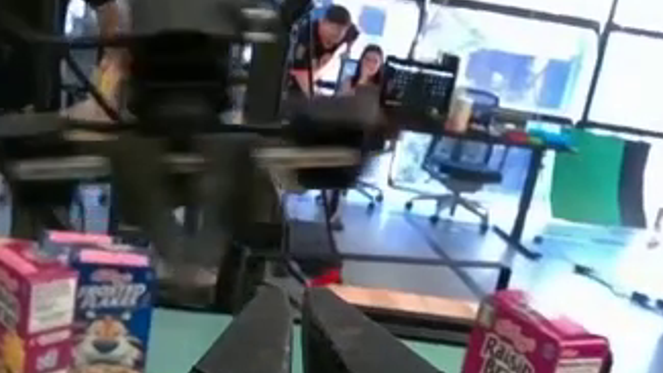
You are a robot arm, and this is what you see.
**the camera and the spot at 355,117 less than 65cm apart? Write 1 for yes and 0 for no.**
1

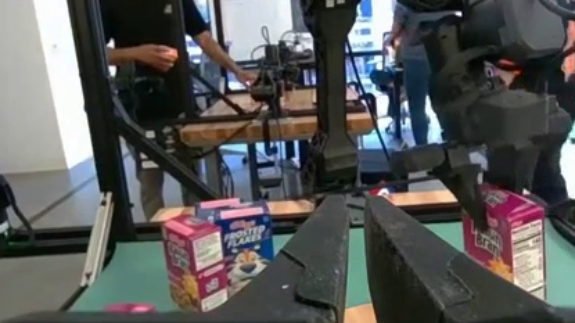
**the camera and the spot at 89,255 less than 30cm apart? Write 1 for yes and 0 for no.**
0

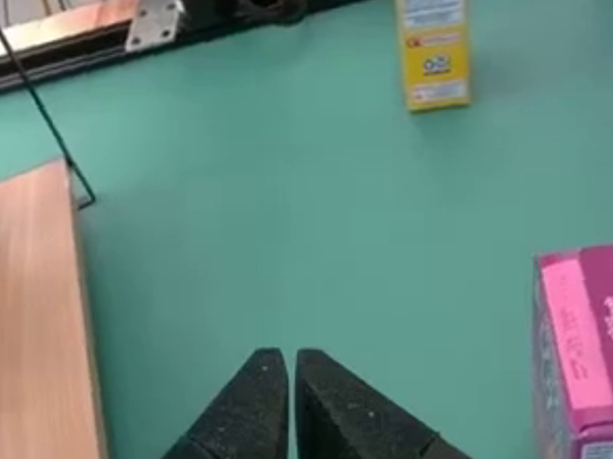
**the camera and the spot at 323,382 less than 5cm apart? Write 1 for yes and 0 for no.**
0

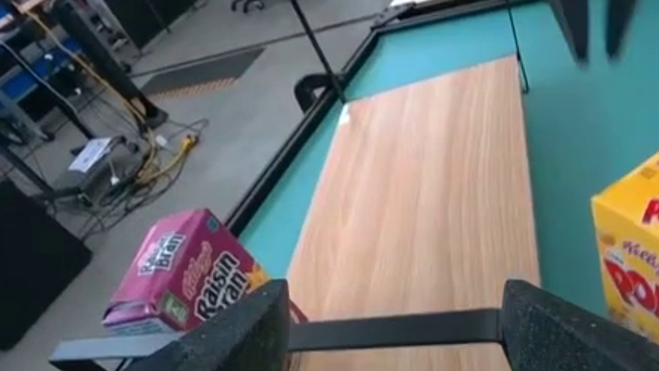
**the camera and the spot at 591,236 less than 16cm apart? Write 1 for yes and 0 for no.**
0

